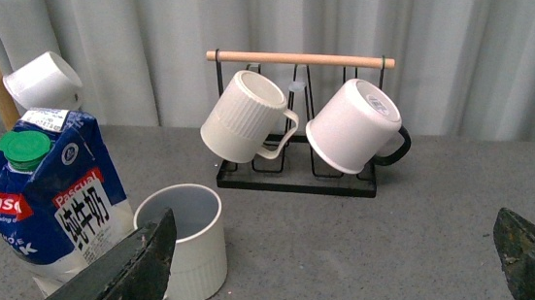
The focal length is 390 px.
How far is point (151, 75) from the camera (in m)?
0.672
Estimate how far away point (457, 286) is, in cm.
41.1
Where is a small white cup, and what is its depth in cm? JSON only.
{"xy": [250, 106], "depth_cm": 46.2}
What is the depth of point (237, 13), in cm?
60.1
